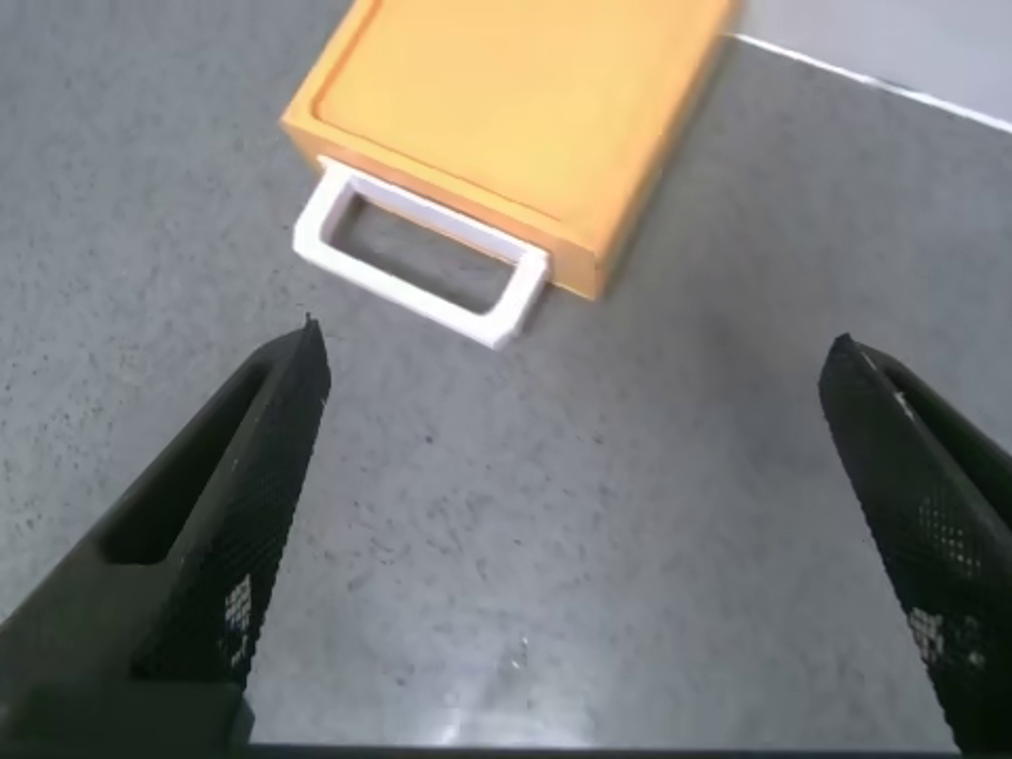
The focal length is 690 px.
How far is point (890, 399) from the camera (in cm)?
10.1
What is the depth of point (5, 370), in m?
0.445
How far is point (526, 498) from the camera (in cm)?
39.2
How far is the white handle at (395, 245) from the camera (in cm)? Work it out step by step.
Actual span ≈ 14.6 cm
Endpoints: (306, 206), (531, 304)
Span in pixels = √((531 − 306)² + (304 − 206)²) = 245 px
Distance = focal length × actual span ÷ span in pixels = 690 × 14.6 ÷ 245 = 41.1 cm
